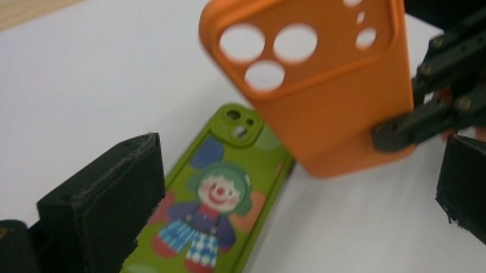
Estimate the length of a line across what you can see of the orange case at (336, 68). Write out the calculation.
Actual size: about 7.5 cm
Opposite edges: (231, 79), (407, 62)
Size in pixels = sqrt((407 - 231)^2 + (79 - 62)^2) = 177 px
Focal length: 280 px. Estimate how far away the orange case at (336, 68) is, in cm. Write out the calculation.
Depth = focal length * actual size / size in pixels = 280 * 7.5 / 177 = 11.9 cm
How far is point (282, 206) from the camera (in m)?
0.214
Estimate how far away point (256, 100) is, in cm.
13.2
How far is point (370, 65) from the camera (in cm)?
12.0
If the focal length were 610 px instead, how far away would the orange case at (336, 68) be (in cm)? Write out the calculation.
Depth = focal length * actual size / size in pixels = 610 * 7.5 / 177 = 25.8 cm
